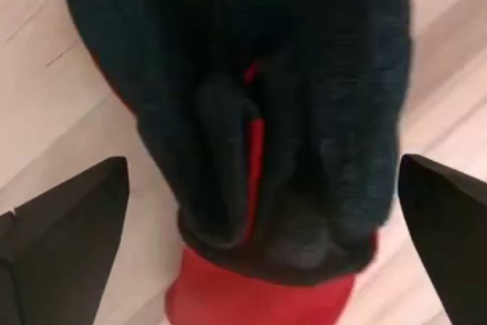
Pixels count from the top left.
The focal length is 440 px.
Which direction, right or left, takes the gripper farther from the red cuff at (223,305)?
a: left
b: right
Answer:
b
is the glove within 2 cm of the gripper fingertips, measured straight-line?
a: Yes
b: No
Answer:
b
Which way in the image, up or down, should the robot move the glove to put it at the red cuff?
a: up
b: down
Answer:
b
